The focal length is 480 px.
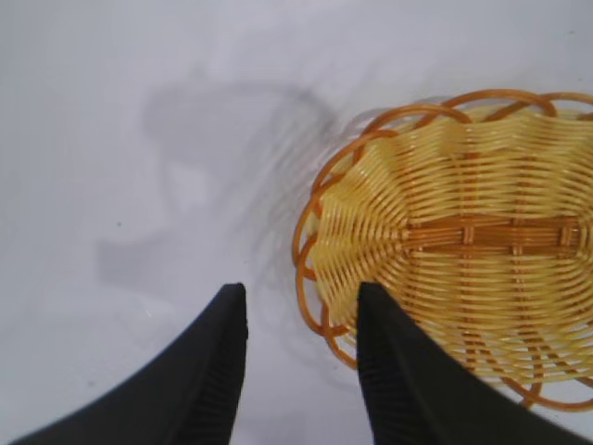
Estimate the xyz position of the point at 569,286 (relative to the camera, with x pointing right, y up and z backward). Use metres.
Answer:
(0.114, -0.033, -0.207)

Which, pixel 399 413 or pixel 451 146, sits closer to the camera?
pixel 399 413

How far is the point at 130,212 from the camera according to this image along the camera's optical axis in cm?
23.2

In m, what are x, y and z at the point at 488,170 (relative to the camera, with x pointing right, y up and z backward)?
(0.076, 0.016, -0.196)

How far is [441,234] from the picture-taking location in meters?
0.206

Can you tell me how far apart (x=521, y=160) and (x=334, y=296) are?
9.3 centimetres

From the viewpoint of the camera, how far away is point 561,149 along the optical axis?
18.9cm

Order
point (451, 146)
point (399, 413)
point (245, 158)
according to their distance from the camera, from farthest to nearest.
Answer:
1. point (245, 158)
2. point (451, 146)
3. point (399, 413)

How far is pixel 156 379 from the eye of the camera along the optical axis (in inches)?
3.08

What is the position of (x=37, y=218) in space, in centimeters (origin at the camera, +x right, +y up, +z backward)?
(-13.0, -0.4, -23.7)

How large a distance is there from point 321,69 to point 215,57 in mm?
48

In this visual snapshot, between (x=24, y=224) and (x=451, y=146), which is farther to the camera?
(x=24, y=224)

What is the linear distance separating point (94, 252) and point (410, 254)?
6.01 inches

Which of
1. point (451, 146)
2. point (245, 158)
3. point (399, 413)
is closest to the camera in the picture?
point (399, 413)

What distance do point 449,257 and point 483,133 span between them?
0.056m

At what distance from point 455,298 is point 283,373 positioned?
9.3 cm

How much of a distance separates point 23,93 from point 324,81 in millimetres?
143

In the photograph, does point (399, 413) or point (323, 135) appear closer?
point (399, 413)

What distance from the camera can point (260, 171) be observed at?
0.733 feet

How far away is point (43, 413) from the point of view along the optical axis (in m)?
0.256

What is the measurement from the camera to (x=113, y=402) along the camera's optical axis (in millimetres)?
71

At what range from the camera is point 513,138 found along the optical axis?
0.186m

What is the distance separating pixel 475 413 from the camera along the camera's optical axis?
0.068m
